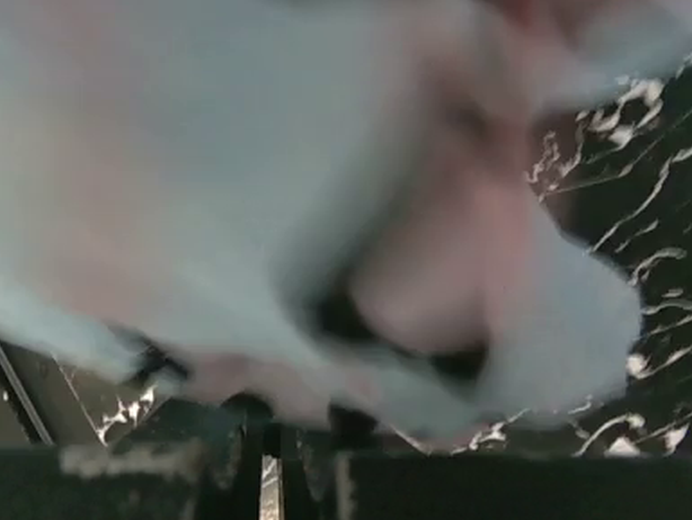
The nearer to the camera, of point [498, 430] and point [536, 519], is point [536, 519].
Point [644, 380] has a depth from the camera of 39cm.
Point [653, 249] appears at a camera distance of 40cm.
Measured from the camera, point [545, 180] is 41cm away.
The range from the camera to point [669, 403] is 39cm.
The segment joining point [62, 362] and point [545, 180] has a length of 32cm.
